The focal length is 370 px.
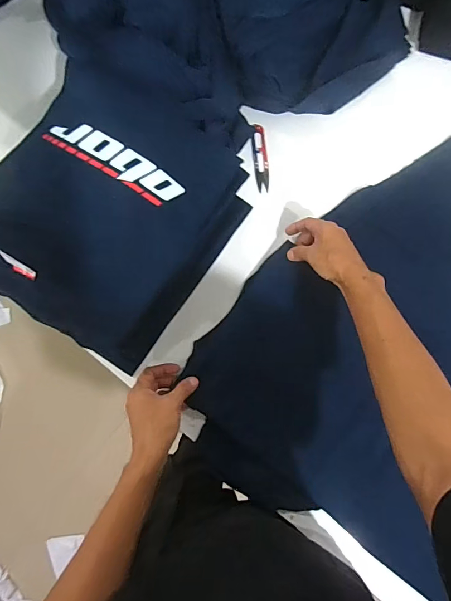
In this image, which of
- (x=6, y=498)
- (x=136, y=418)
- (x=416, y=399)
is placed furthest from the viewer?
(x=6, y=498)

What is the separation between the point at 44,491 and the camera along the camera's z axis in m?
1.502

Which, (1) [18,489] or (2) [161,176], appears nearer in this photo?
(2) [161,176]

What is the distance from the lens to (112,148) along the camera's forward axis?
1.625ft

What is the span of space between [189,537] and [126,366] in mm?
273

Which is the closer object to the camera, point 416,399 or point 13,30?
point 416,399

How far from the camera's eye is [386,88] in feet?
2.121

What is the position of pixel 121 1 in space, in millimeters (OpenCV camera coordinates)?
(-149, -434, 522)

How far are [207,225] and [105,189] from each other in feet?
0.525

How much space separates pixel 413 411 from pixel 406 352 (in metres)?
0.064

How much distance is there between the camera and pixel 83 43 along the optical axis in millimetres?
525

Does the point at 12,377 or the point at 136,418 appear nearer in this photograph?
the point at 136,418

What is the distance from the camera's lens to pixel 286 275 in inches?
23.74

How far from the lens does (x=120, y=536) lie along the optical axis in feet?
1.349

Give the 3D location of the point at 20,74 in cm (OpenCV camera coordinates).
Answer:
(-35.2, -39.2, 64.0)

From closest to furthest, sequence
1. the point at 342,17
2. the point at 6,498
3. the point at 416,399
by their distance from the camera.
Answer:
the point at 416,399
the point at 342,17
the point at 6,498

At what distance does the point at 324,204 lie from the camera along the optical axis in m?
0.621

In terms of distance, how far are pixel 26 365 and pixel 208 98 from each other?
1294mm

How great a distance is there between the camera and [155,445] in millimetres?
463

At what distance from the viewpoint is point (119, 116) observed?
0.559m

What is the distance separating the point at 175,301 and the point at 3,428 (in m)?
1.253

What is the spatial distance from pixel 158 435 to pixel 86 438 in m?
1.245

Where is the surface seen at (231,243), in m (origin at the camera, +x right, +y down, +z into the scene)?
(0.011, -0.098, 0.613)
